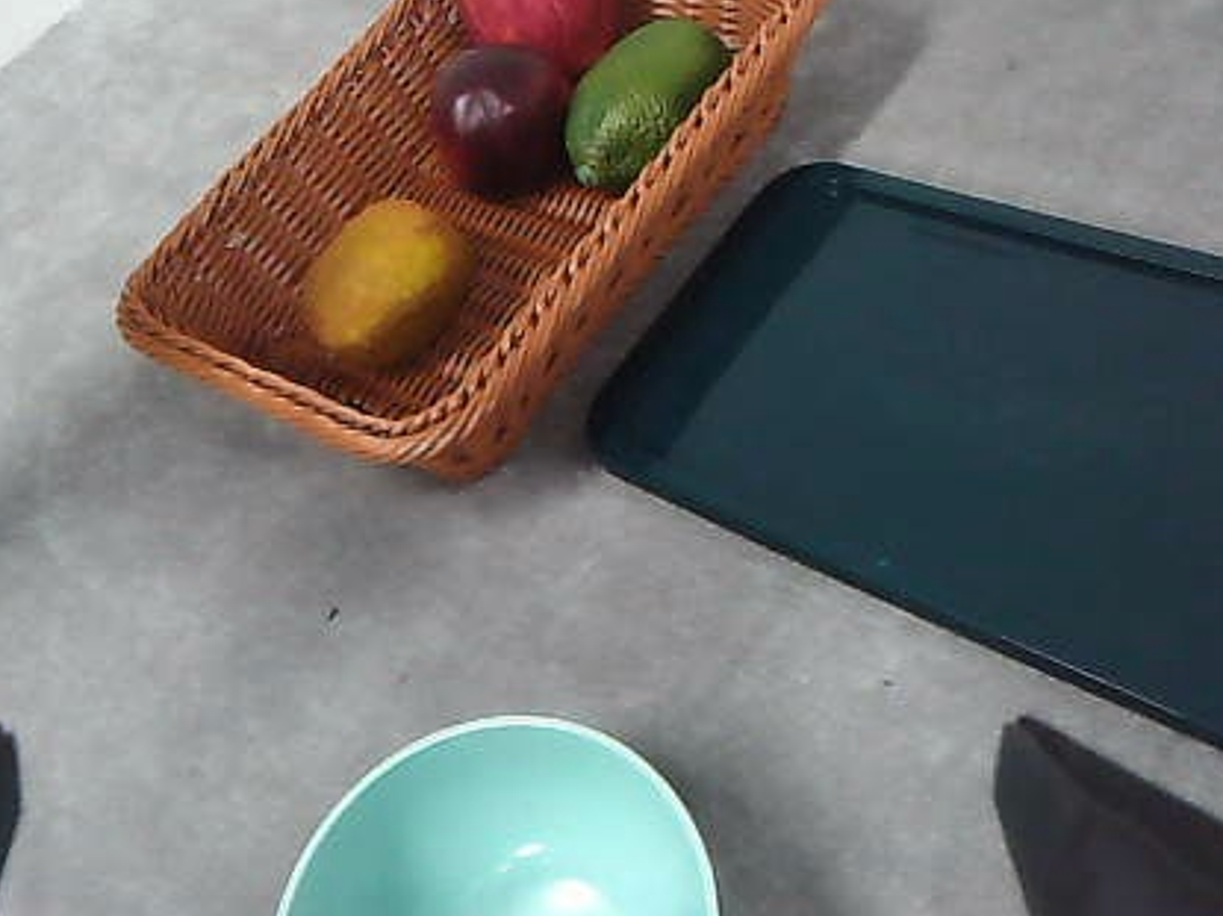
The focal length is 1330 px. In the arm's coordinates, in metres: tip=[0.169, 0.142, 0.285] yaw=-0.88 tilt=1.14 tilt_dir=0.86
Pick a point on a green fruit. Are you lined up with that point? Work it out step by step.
Green fruit: pixel (646, 95)
Spot straight below the gripper: below the picture
Error right in the picture ≈ -0.012 m
Error up in the picture ≈ 0.385 m
Picture right, in the arm's axes = (cos(yaw), sin(yaw)) = (cos(-0.88), sin(-0.88)) = (0.637, -0.771)
Picture up, in the arm's axes = (-sin(yaw), cos(yaw)) = (0.771, 0.637)
Move = error right * picture right + error up * picture up = -0.012 * (0.637, -0.771) + 0.385 * (0.771, 0.637) = (0.289, 0.254) m
Goal = tip + move = (0.169, 0.142) + (0.289, 0.254) = (0.458, 0.396) m
Length of the move = sqrt(0.289^2 + 0.254^2) = 0.385 m
Lined up (within 0.02 m)? 0.385 >= 0.02, so no
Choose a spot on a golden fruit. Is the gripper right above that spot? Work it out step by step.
Golden fruit: pixel (390, 278)
Spot straight below the gripper: below the picture
Error right in the picture ≈ -0.118 m
Error up in the picture ≈ 0.326 m
Picture right, in the arm's axes = (cos(yaw), sin(yaw)) = (cos(-0.88), sin(-0.88)) = (0.637, -0.771)
Picture up, in the arm's axes = (-sin(yaw), cos(yaw)) = (0.771, 0.637)
Move = error right * picture right + error up * picture up = -0.118 * (0.637, -0.771) + 0.326 * (0.771, 0.637) = (0.176, 0.299) m
Goal = tip + move = (0.169, 0.142) + (0.176, 0.299) = (0.345, 0.441) m
Length of the move = sqrt(0.176^2 + 0.299^2) = 0.347 m
Lined up (within 0.02 m)? 0.347 >= 0.02, so no
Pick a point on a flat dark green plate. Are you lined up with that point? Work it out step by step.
Flat dark green plate: pixel (1015, 452)
Spot straight below the gripper: below the picture
Error right in the picture ≈ 0.081 m
Error up in the picture ≈ 0.228 m
Picture right, in the arm's axes = (cos(yaw), sin(yaw)) = (cos(-0.88), sin(-0.88)) = (0.637, -0.771)
Picture up, in the arm's axes = (-sin(yaw), cos(yaw)) = (0.771, 0.637)
Move = error right * picture right + error up * picture up = 0.081 * (0.637, -0.771) + 0.228 * (0.771, 0.637) = (0.227, 0.083) m
Goal = tip + move = (0.169, 0.142) + (0.227, 0.083) = (0.396, 0.225) m
Length of the move = sqrt(0.227^2 + 0.083^2) = 0.242 m
Lined up (within 0.02 m)? 0.242 >= 0.02, so no
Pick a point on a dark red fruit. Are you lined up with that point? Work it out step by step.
Dark red fruit: pixel (499, 113)
Spot straight below the gripper: below the picture
Error right in the picture ≈ -0.071 m
Error up in the picture ≈ 0.395 m
Picture right, in the arm's axes = (cos(yaw), sin(yaw)) = (cos(-0.88), sin(-0.88)) = (0.637, -0.771)
Picture up, in the arm's axes = (-sin(yaw), cos(yaw)) = (0.771, 0.637)
Move = error right * picture right + error up * picture up = -0.071 * (0.637, -0.771) + 0.395 * (0.771, 0.637) = (0.259, 0.306) m
Goal = tip + move = (0.169, 0.142) + (0.259, 0.306) = (0.428, 0.448) m
Length of the move = sqrt(0.259^2 + 0.306^2) = 0.401 m
Lined up (within 0.02 m)? 0.401 >= 0.02, so no
